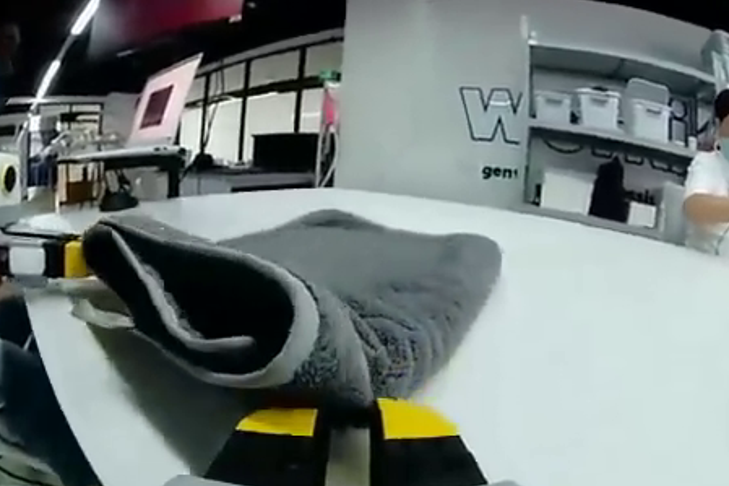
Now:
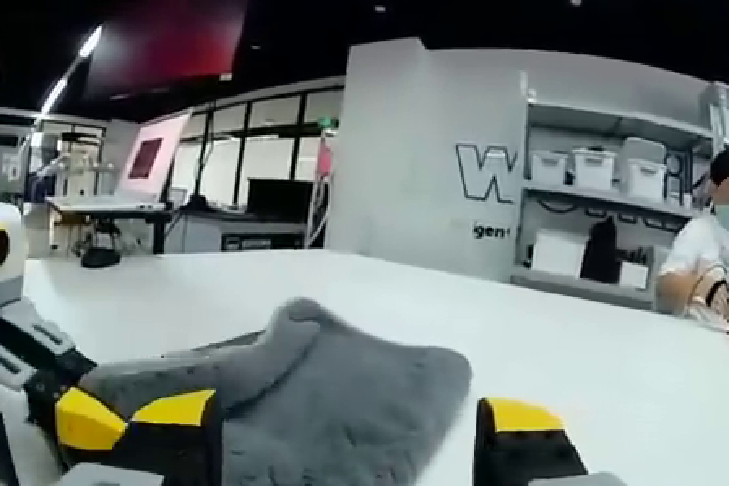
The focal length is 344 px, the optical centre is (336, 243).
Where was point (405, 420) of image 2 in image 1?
[446, 278]
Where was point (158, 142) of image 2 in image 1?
[168, 89]
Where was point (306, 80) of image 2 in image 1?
[304, 34]
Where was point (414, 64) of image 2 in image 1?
[413, 11]
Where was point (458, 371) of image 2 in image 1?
[488, 250]
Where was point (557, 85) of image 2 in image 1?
[558, 28]
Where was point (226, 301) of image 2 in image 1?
[249, 221]
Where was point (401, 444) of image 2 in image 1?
[449, 293]
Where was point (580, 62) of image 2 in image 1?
[580, 7]
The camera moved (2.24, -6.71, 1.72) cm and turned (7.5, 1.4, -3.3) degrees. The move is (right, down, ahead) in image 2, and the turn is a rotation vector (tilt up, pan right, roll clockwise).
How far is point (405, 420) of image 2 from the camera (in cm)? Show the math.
Same point in image 1: (446, 278)
Lens distortion: too large to triangulate
Estimated depth ≈ 22.3 cm
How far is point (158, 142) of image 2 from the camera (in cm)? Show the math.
Same point in image 1: (168, 89)
Lens distortion: too large to triangulate
Estimated depth ≈ 80.7 cm
